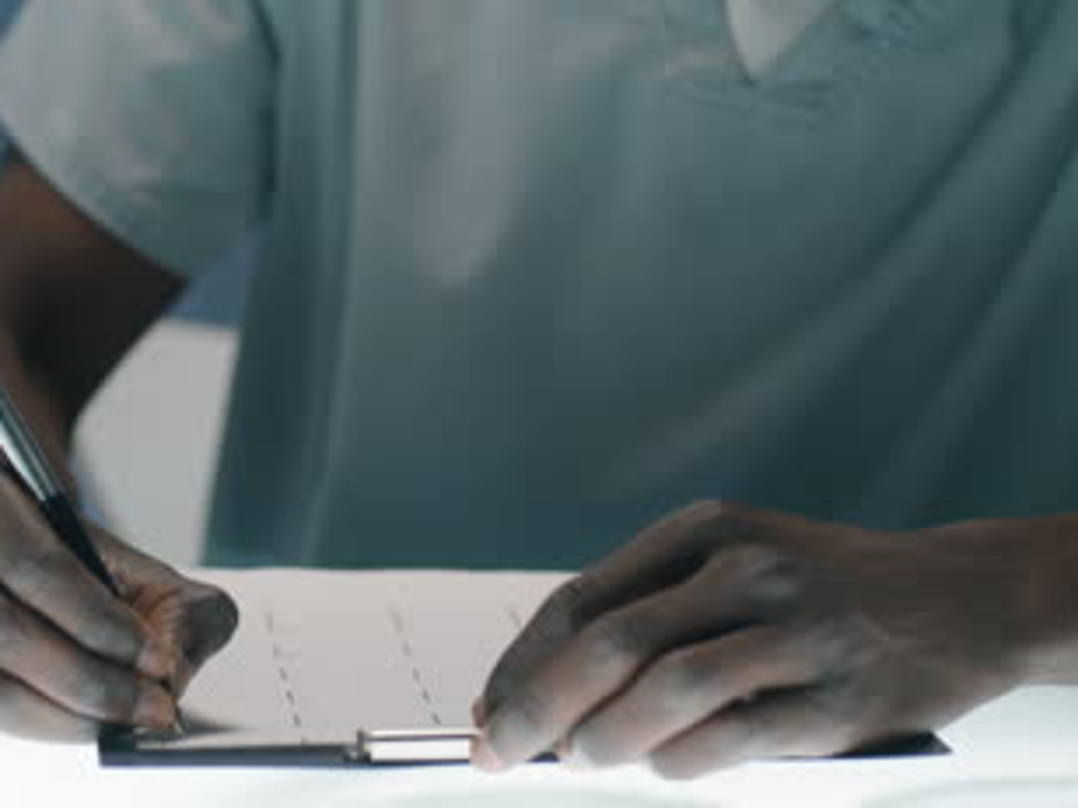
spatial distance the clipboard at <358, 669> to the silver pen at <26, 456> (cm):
11
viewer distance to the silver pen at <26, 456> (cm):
95
